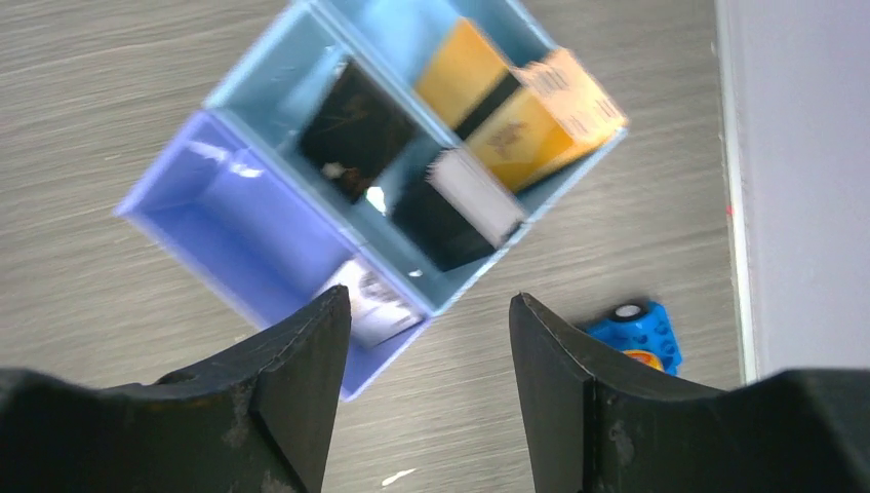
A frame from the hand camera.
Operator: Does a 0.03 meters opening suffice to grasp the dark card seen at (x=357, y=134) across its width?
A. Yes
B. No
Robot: B
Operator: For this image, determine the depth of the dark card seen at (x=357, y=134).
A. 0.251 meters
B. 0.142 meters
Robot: A
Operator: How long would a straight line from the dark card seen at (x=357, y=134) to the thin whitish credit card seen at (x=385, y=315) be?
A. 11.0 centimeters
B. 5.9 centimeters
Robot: A
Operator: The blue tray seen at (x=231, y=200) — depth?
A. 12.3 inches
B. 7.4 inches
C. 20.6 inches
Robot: A
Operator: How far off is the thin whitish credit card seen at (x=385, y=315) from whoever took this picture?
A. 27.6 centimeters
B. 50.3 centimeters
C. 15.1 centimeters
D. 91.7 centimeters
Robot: A
